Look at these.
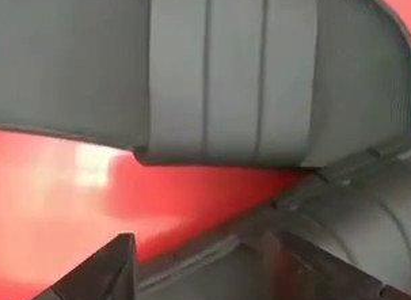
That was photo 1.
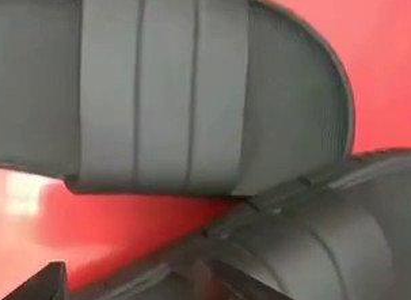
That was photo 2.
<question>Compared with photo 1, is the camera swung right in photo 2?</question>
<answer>Yes.</answer>
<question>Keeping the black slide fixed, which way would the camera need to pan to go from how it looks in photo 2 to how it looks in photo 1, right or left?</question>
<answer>Left.</answer>
